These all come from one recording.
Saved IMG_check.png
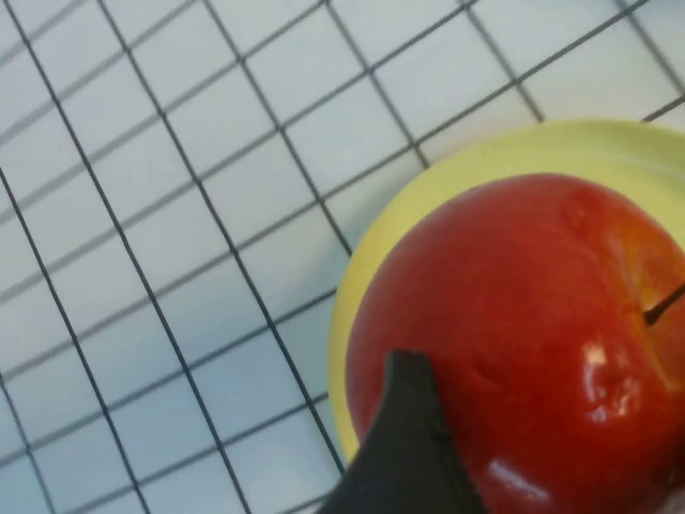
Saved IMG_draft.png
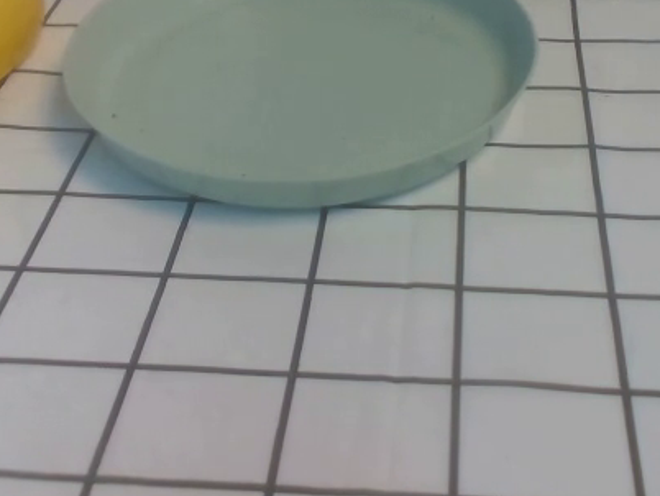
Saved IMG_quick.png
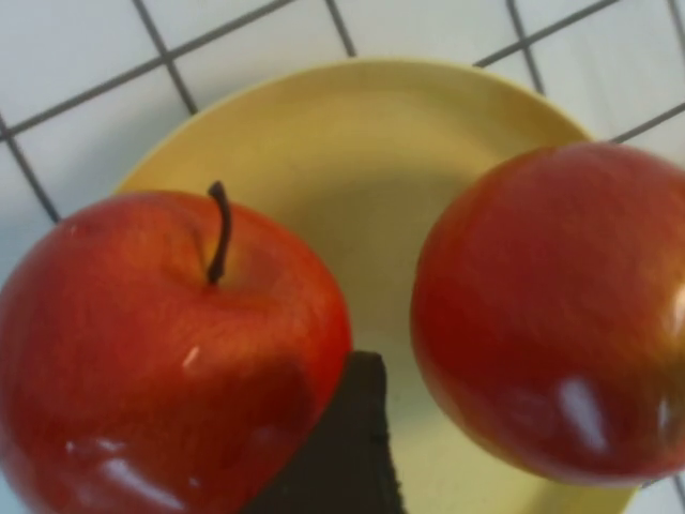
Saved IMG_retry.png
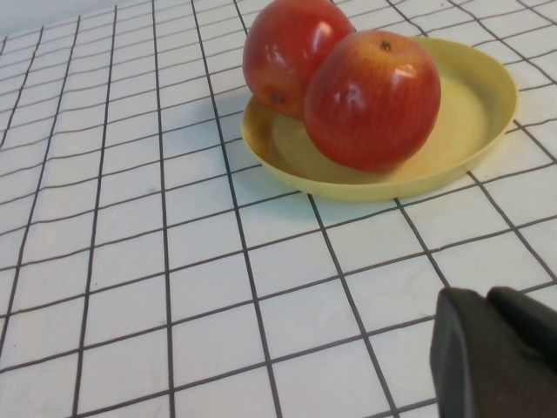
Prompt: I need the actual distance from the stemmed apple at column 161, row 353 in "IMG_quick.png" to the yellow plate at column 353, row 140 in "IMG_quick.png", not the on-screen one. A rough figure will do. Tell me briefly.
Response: Estimated: 10 centimeters.

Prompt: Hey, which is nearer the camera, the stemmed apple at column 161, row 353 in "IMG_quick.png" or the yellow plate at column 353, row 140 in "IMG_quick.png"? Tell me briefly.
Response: The stemmed apple is nearer.

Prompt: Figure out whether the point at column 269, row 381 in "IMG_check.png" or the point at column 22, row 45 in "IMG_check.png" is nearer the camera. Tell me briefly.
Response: The point at column 269, row 381 in "IMG_check.png", I think.

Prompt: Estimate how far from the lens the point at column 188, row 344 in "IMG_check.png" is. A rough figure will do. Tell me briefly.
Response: 31 centimeters.

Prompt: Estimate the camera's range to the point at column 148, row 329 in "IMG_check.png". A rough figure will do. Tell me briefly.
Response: It's about 32 centimeters away.

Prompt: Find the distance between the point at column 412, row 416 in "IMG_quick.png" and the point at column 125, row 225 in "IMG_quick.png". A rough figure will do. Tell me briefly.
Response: That's roughly 13 centimeters.

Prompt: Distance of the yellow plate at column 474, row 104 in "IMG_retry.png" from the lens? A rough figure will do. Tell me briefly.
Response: About 36 centimeters from the camera.

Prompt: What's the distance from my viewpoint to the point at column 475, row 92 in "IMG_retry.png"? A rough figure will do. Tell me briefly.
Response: Approximately 37 centimeters.

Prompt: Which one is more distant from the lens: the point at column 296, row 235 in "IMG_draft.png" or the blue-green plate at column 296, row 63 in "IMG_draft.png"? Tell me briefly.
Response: The blue-green plate at column 296, row 63 in "IMG_draft.png" sits farther back.

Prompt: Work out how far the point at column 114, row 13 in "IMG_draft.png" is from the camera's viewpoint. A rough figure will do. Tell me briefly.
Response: That's 44 centimeters.

